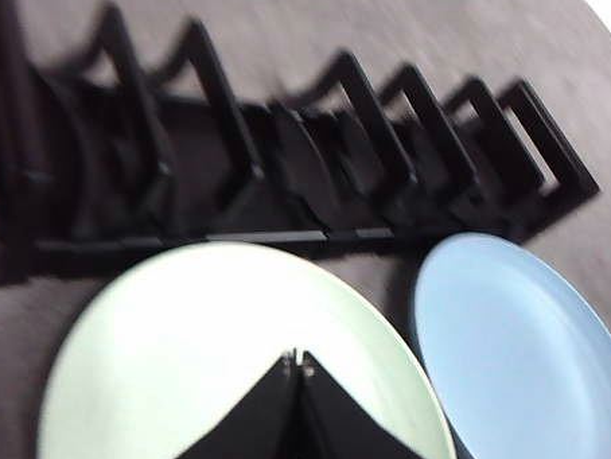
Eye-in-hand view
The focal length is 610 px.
which of the green plate near column 221, row 369 and the surface at column 14, row 397 does the camera see from farther away
Answer: the green plate near column 221, row 369
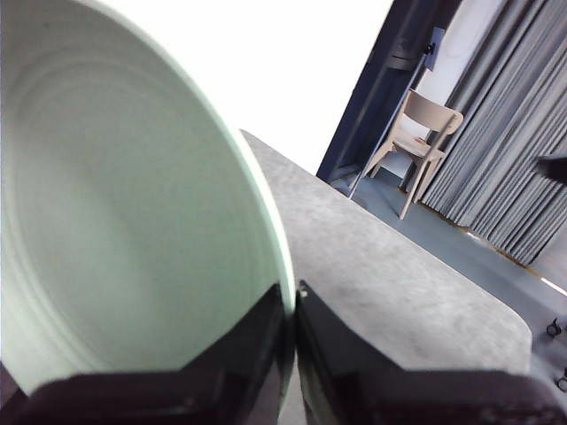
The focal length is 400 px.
which of the surface at column 58, row 362 and the surface at column 178, row 149 does the camera see from farther away
Answer: the surface at column 58, row 362
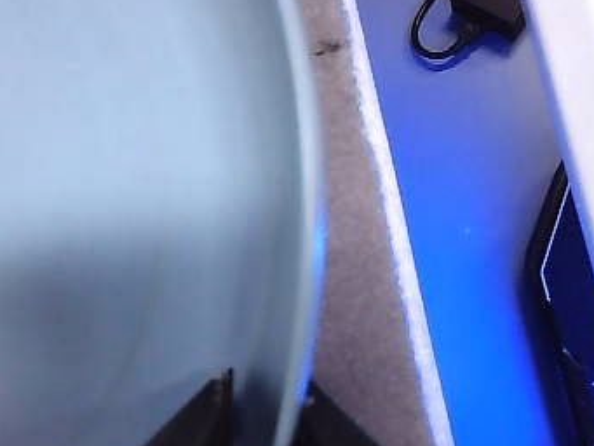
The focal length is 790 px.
which of the surface at column 237, row 96 and the surface at column 370, row 323 does the camera see from farther away
Answer: the surface at column 370, row 323
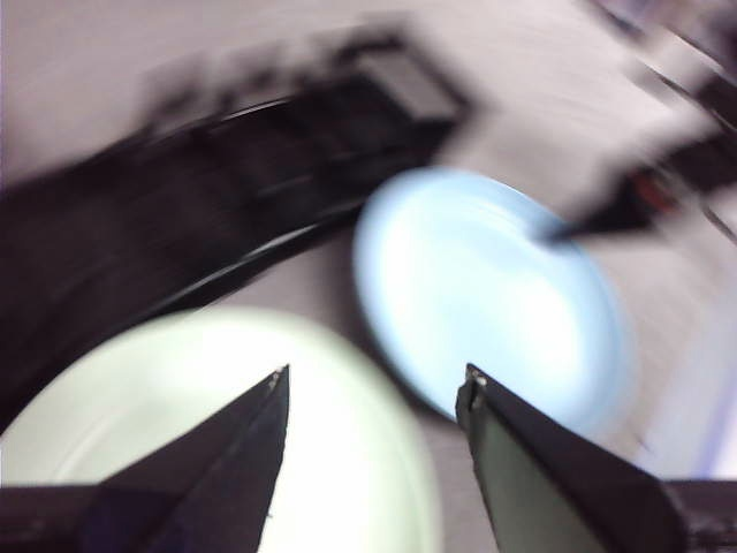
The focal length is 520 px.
which of the blue plate near column 489, row 294 and the green plate near column 328, row 444 does the camera see from farther away
Answer: the blue plate
